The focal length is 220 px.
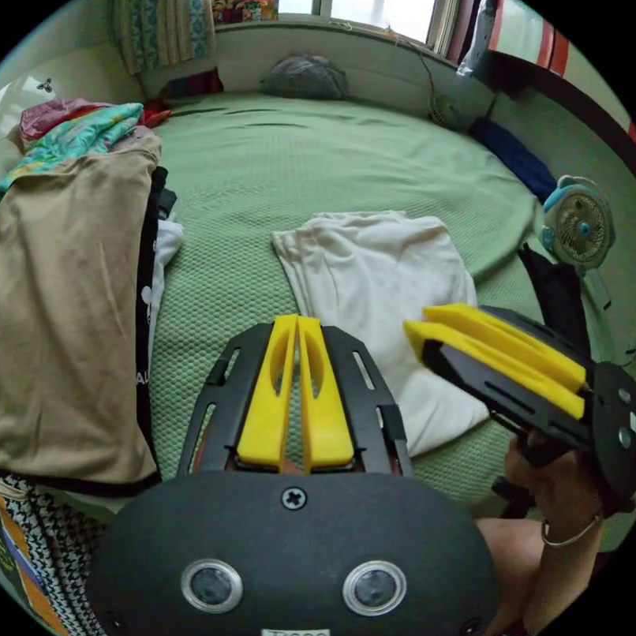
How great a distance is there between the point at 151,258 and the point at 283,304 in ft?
0.460

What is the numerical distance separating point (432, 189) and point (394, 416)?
0.479m

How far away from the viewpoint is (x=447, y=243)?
27.0 cm

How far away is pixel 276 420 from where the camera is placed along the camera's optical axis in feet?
0.228

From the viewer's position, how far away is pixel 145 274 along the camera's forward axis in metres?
0.159

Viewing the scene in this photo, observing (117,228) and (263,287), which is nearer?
(117,228)

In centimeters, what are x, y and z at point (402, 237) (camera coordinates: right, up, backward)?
(11.0, 10.4, -26.9)

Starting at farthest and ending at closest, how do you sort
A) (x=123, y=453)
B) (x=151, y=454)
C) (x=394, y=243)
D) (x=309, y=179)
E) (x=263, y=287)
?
1. (x=309, y=179)
2. (x=394, y=243)
3. (x=263, y=287)
4. (x=151, y=454)
5. (x=123, y=453)

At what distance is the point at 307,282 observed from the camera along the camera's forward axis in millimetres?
236

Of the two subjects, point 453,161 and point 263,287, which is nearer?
point 263,287

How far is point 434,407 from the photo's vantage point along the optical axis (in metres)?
0.207

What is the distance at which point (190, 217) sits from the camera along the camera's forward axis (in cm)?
26.2

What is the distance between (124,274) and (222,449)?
16.0cm

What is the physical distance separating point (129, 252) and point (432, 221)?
1.178 ft

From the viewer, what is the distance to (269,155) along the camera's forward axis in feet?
1.191

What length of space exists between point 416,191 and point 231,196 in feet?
1.087

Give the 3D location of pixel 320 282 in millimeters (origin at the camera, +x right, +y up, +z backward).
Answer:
(3, 39, -236)

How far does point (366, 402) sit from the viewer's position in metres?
0.078

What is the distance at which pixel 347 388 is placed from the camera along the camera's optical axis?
8.2 cm

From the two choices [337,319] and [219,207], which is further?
[219,207]

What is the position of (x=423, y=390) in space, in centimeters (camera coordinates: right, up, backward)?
(11.3, -7.5, -21.4)

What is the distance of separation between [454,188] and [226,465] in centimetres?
60.4

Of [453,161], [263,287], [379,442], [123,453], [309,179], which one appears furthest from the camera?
[453,161]
